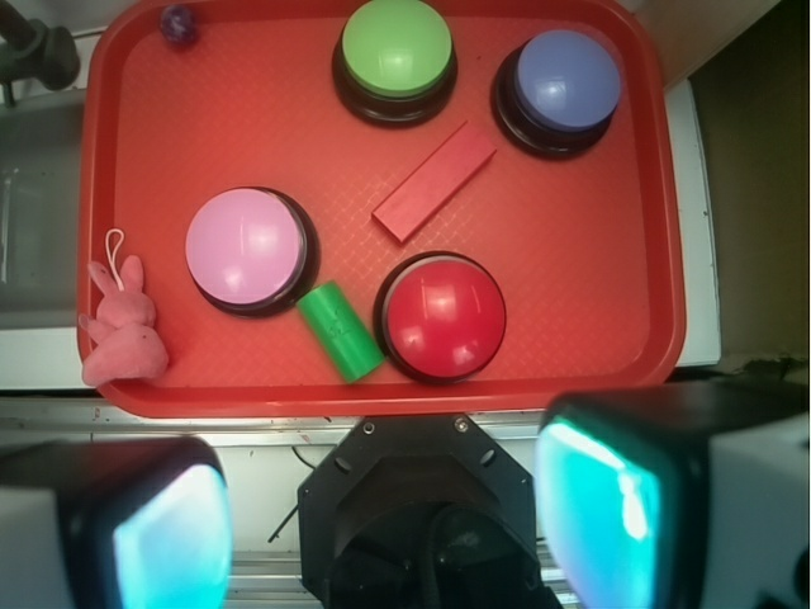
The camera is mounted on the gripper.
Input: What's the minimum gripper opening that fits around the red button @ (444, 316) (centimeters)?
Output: Approximately 8.3 centimeters.
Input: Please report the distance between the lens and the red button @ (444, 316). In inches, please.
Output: Close to 9.8 inches.
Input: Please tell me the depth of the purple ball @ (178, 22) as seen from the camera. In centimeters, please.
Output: About 28.0 centimeters from the camera.
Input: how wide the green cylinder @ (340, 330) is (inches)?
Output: Close to 1.2 inches.
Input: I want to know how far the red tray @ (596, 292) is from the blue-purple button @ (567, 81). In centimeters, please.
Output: Somewhere around 14.0 centimeters.
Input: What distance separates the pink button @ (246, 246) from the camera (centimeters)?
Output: 25.0 centimeters.
